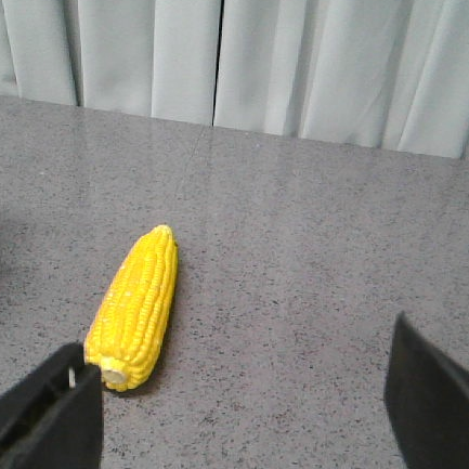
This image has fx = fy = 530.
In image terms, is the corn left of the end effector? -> Yes
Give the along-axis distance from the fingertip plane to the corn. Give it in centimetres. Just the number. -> 21.9
